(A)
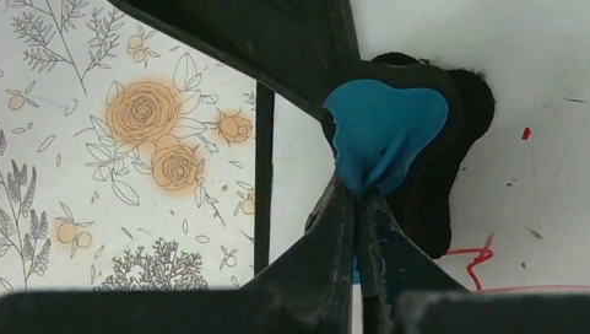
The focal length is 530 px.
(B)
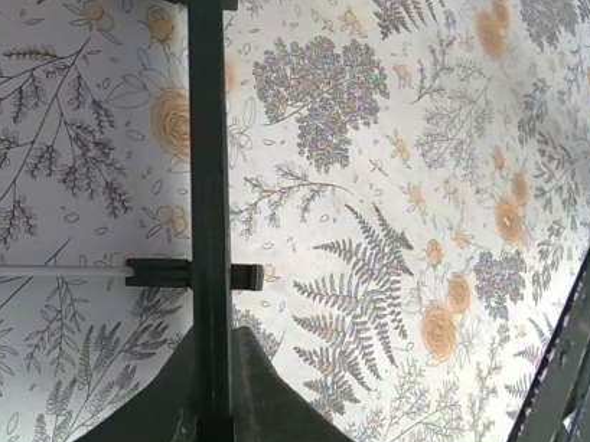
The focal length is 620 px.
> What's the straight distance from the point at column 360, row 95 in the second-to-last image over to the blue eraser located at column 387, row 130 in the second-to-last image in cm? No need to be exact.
1cm
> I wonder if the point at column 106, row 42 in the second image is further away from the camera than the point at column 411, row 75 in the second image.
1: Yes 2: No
2
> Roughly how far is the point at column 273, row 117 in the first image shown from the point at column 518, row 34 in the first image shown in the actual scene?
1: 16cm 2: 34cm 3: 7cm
3
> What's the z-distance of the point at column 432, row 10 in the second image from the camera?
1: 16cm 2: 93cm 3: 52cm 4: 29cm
3
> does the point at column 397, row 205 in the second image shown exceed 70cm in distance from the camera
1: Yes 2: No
2
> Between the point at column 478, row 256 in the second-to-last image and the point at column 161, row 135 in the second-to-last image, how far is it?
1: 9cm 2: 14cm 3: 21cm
3
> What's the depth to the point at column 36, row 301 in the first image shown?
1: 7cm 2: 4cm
2
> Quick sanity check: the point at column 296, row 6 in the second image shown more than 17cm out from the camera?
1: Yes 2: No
1
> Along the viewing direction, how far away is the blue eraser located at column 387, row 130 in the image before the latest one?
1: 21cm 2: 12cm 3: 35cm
2
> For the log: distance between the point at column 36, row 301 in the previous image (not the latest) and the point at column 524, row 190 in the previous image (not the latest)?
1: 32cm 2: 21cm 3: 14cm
3
